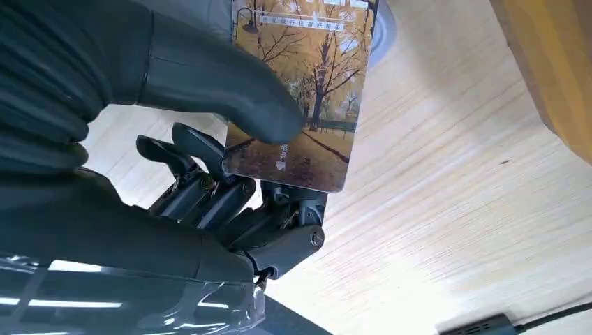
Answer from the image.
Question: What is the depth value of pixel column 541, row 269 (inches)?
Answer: Looks like 9.9 in.

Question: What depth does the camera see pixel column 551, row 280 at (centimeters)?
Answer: It's roughly 26.1 cm from the lens.

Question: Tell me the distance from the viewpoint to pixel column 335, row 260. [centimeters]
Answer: The depth is 24.7 cm.

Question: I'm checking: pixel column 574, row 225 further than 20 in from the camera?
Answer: no

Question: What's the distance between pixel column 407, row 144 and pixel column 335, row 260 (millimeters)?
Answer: Around 116 mm, point to point.

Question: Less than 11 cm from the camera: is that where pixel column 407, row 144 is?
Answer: no

